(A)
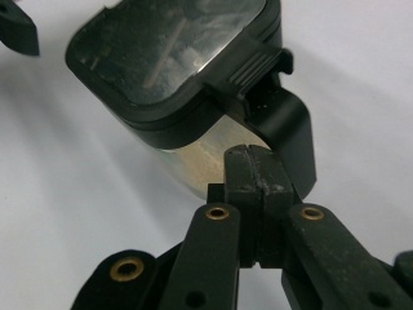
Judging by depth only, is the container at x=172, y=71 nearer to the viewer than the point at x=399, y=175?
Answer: Yes.
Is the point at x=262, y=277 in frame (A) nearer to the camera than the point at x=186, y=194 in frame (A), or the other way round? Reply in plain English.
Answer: The point at x=262, y=277 in frame (A), by the look of it.
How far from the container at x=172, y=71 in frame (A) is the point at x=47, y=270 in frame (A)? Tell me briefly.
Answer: roughly 154mm
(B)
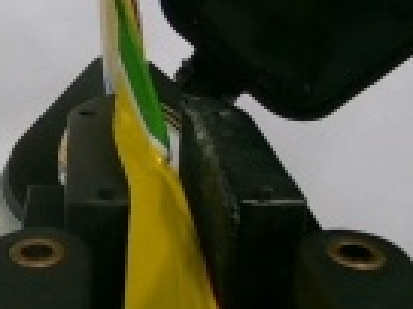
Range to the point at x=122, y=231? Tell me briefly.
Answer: Estimated at 86mm.
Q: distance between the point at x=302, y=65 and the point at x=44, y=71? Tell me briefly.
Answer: Around 137mm.
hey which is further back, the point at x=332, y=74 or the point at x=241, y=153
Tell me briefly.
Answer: The point at x=332, y=74 is farther.
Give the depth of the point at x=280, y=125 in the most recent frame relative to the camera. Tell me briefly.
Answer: 357mm.
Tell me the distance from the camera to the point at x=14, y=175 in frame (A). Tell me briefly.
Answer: I'd estimate 227mm.
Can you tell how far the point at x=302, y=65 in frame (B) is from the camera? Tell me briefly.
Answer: It's about 222mm away.
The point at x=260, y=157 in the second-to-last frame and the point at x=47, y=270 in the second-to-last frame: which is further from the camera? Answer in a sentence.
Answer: The point at x=47, y=270 in the second-to-last frame sits farther back.
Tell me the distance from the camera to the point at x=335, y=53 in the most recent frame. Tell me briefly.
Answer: About 213mm from the camera.
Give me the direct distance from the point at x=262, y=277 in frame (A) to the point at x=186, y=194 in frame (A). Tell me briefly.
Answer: That's roughly 65mm.
